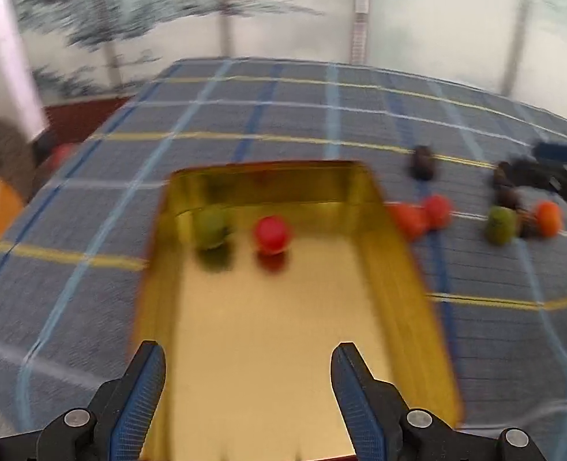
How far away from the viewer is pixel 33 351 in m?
0.210

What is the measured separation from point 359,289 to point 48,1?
62.05 inches

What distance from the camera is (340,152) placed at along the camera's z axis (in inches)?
16.04

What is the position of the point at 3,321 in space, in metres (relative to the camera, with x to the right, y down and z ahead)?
(-0.238, 0.075, 0.226)

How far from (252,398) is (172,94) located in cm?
50.2

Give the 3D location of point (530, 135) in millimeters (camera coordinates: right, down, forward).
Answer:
(447, -176, 508)

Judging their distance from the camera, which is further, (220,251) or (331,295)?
(220,251)

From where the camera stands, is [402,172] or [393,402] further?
[402,172]

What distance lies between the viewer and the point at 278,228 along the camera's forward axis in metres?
0.275

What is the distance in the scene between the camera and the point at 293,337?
0.773ft

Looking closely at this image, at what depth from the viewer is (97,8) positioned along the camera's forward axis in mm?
1035

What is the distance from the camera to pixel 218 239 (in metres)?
0.276

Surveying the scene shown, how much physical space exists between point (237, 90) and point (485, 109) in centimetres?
45.2

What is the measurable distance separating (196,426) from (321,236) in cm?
18.5

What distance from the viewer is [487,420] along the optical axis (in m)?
0.188

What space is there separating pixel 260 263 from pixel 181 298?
0.068 metres

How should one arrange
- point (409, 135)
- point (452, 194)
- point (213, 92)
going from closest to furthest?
1. point (452, 194)
2. point (409, 135)
3. point (213, 92)

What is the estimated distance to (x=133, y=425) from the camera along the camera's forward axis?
7.5 cm

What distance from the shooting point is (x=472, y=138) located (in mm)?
466

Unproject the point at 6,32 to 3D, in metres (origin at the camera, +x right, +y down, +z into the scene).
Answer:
(-1.207, -0.945, 1.045)

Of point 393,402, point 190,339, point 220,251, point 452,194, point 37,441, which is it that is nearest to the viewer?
point 37,441

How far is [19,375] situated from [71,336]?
55mm
